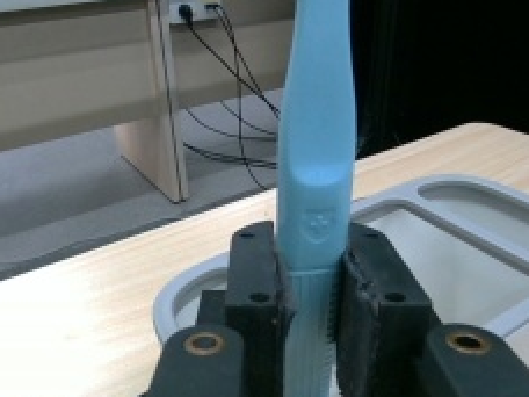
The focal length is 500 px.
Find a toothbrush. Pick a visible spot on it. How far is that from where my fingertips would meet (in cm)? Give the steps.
Where the fingertips would meet: pixel (310, 255), depth ≈ 11.2 cm
Toothbrush: pixel (316, 126), depth ≈ 8.2 cm
Forward = object depth - fingertip depth = 8.2 - 11.2 = -3.0 cm
Right of the fingertips ≈ -0.2 cm
Down from the fingertips ≈ -2.3 cm
Straight-line distance = sqrt(forward^2 + right^2 + down^2) = sqrt((-3.0)^2 + (-0.2)^2 + (-2.3)^2) = 3.8 cm
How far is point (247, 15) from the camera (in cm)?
152.3
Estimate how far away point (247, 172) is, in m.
1.96
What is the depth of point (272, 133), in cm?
202.0
